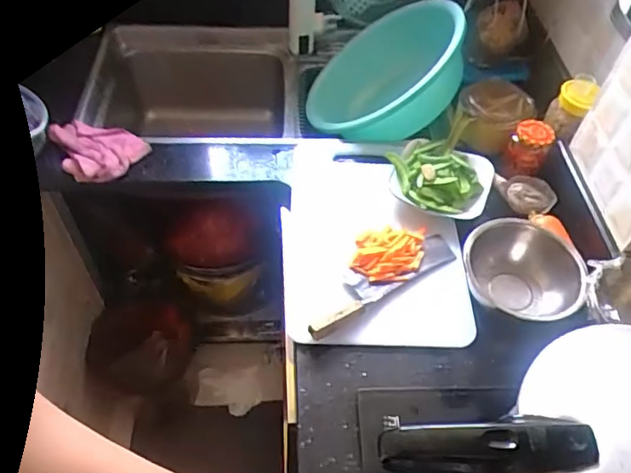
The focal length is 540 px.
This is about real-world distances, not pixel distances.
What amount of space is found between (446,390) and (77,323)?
918mm

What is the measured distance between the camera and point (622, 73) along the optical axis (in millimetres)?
798

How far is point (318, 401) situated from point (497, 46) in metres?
0.81

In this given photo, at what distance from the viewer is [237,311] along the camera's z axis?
4.856 feet

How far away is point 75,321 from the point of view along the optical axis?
1279 mm

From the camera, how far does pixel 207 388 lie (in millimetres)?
1533

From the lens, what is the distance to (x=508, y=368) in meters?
0.79

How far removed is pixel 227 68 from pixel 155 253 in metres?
0.50

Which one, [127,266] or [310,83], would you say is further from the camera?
[127,266]

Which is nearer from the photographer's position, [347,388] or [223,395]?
[347,388]

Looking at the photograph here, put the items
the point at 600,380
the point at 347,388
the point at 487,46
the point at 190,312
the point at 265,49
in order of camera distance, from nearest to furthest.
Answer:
the point at 600,380
the point at 347,388
the point at 487,46
the point at 265,49
the point at 190,312

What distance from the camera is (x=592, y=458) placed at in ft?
1.54

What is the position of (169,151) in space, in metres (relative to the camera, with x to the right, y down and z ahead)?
(-0.278, -0.163, 1.027)

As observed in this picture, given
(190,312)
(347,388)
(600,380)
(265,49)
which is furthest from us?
(190,312)

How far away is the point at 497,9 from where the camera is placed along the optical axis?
1.08 meters

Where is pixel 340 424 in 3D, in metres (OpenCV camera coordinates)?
(0.035, 0.258, 0.742)

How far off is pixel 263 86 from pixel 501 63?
1.767ft

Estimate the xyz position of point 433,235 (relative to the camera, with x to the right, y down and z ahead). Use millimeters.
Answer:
(202, -2, 926)

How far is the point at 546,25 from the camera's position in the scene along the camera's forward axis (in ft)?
3.59

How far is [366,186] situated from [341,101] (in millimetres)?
407

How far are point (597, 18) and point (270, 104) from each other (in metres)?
0.71

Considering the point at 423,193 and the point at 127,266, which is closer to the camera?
the point at 423,193

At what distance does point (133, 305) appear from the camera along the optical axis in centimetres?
144.9
